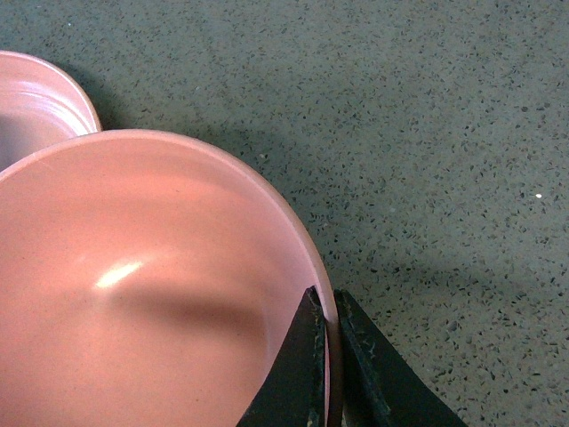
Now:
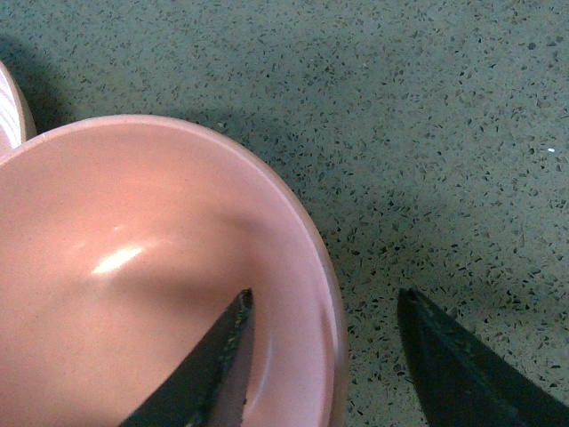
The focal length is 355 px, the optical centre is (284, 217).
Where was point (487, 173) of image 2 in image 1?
[485, 211]
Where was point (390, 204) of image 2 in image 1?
[404, 232]
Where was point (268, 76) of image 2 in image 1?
[304, 117]
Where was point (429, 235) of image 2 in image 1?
[435, 259]
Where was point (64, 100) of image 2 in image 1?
[126, 126]
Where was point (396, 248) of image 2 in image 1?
[408, 269]
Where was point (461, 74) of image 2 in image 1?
[466, 127]
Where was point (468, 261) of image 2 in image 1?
[467, 283]
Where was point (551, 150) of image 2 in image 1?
[538, 196]
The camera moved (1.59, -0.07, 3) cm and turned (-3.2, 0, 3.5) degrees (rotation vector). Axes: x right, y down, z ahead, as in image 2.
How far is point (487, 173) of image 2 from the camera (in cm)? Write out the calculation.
In image 1: (485, 211)
Lens distortion: small
Without the rotation = (485, 211) rotated by (3.2, 0, -3.5) degrees = (484, 179)
Parallax in y = 179 - 173 = 6 px, too small to triangulate
Estimated depth ~ 14.4 cm
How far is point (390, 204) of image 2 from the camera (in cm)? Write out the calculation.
In image 1: (404, 232)
Lens distortion: small
Without the rotation = (404, 232) rotated by (3.2, 0, -3.5) degrees = (404, 205)
Parallax in x = 404 - 390 = 14 px
Pixels from centre = 404 - 284 = 120 px
Depth = (focal length * move right - pixels from centre * move ahead) / parallax = (355 * 1.59 - 120 * 3) / 14 = (564.45 - 360) / 14 = 204.45 / 14 = 14.6 cm
